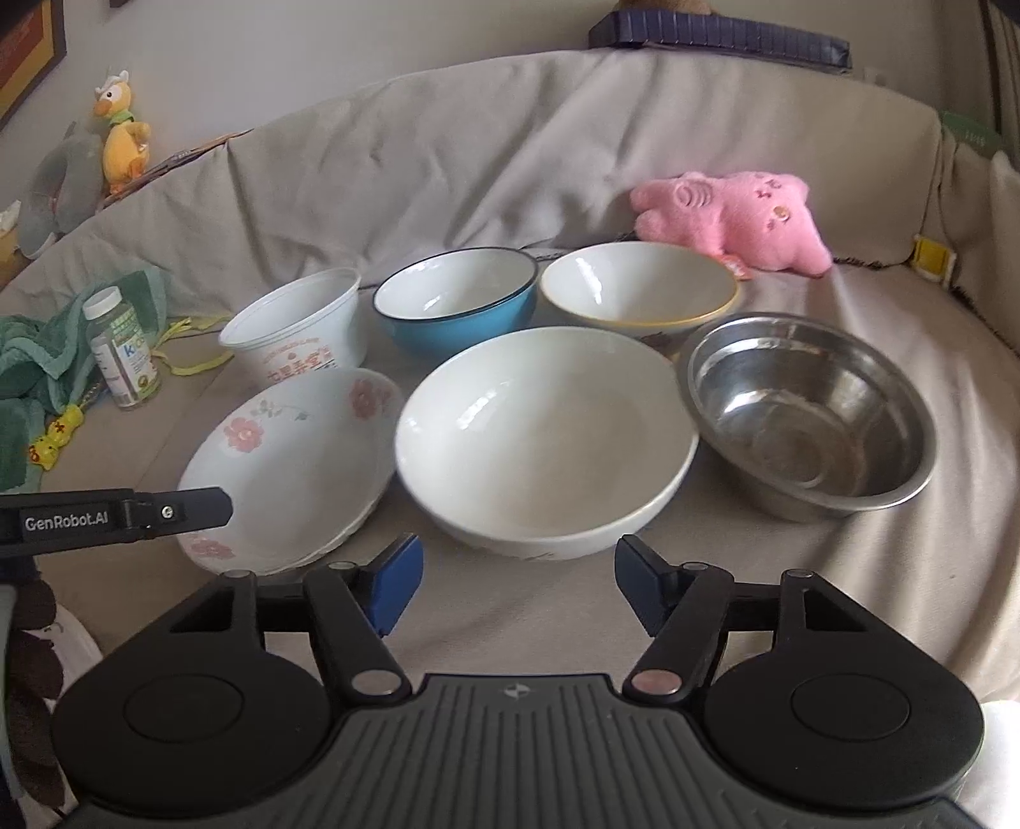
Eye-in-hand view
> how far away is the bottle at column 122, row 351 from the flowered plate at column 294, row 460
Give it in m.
Estimated: 0.37 metres.
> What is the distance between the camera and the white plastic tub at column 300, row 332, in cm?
It's 35 centimetres away.
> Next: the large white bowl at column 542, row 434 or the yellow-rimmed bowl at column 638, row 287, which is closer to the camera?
The closer one is the large white bowl.
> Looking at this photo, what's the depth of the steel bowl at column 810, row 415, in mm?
That's 288 millimetres.
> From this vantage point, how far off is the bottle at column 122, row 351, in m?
Roughly 0.45 metres from the viewpoint.
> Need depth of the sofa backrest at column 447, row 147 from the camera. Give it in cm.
Depth: 53 centimetres.
